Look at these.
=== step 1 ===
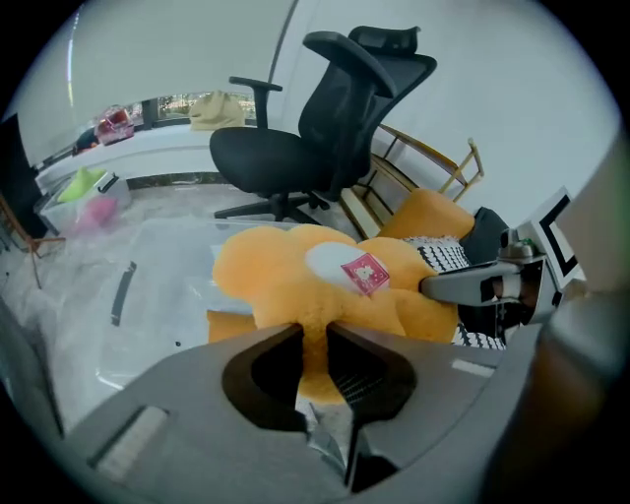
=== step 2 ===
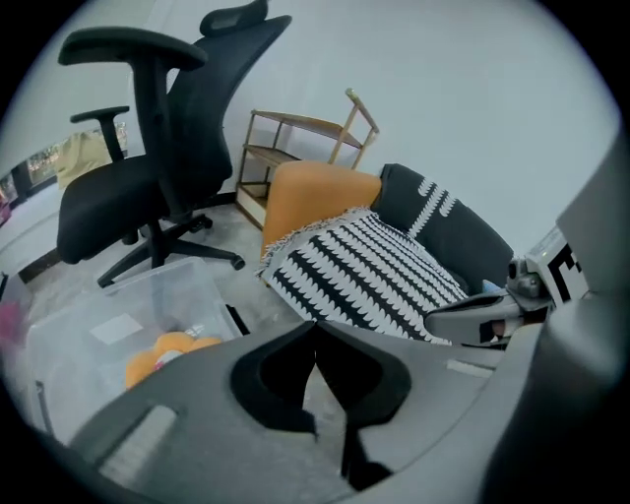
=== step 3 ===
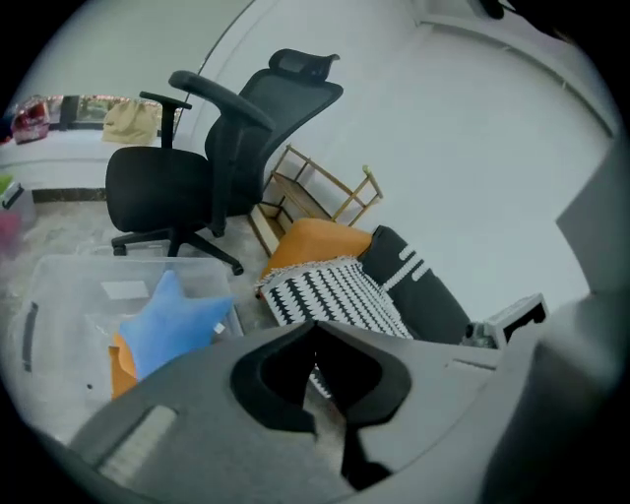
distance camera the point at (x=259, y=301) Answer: 782mm
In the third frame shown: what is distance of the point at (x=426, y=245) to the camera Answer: 773mm
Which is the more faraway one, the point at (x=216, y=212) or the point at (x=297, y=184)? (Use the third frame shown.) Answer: The point at (x=297, y=184)
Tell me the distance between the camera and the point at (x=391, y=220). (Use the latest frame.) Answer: 893mm
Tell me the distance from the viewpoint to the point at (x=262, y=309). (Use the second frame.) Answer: 600mm
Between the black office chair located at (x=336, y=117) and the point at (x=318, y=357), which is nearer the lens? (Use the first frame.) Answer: The point at (x=318, y=357)
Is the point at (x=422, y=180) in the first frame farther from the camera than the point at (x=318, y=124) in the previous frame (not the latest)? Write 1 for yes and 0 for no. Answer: 1
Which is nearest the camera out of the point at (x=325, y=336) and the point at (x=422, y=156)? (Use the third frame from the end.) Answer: The point at (x=325, y=336)
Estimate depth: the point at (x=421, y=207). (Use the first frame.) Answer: 388mm
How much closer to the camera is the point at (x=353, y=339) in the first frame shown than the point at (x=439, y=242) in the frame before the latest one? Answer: 519mm
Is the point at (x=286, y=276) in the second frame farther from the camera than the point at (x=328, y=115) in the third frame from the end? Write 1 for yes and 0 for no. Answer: 0
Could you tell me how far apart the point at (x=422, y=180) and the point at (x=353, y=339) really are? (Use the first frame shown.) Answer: 1244mm
